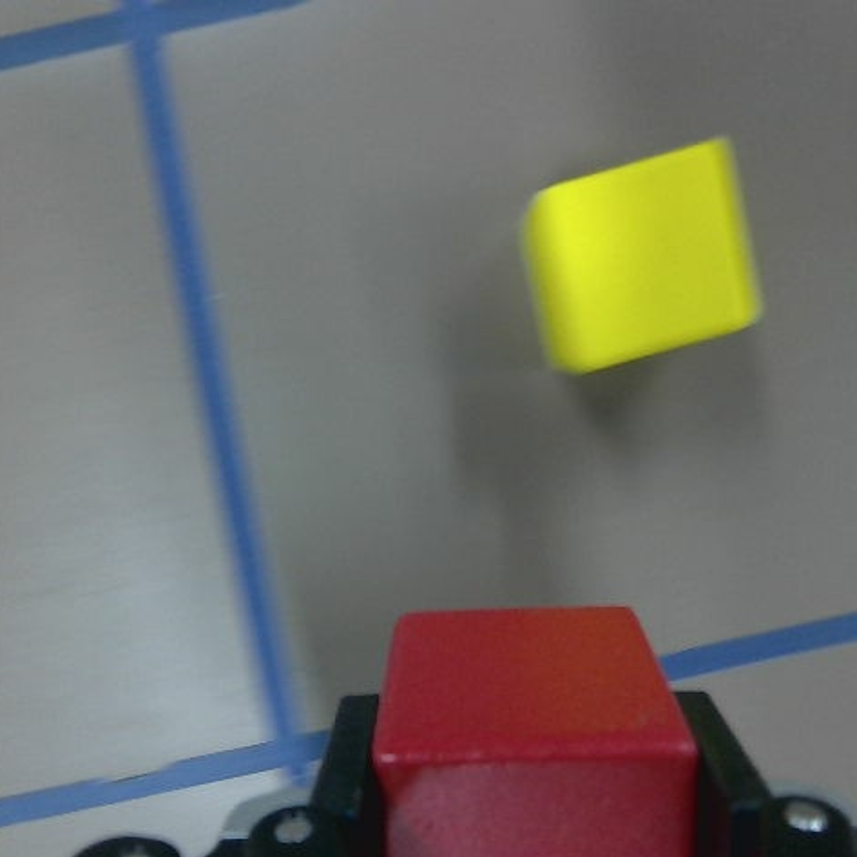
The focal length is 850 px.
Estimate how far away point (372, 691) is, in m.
0.300
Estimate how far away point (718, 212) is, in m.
0.234
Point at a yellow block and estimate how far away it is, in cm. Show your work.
Pixel: (638, 258)
Opposite edges: (616, 169), (666, 348)
Span in pixels = √((666 - 616)² + (348 - 169)²) = 186 px
Physical span ≈ 5.2 cm
Depth = focal length · physical span / span in pixels = 850 · 5.2 / 186 = 23.8 cm
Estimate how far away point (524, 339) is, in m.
0.282
